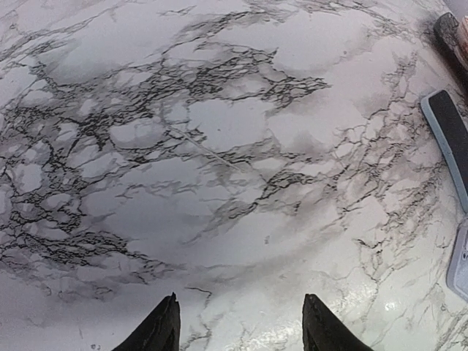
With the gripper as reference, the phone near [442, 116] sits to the right.
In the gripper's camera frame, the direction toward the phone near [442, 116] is up.
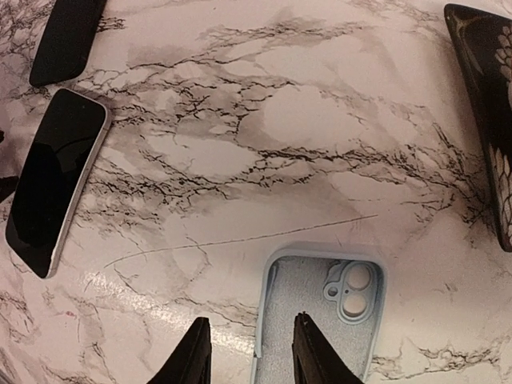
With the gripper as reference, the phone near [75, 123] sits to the left.
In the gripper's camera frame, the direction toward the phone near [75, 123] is up.
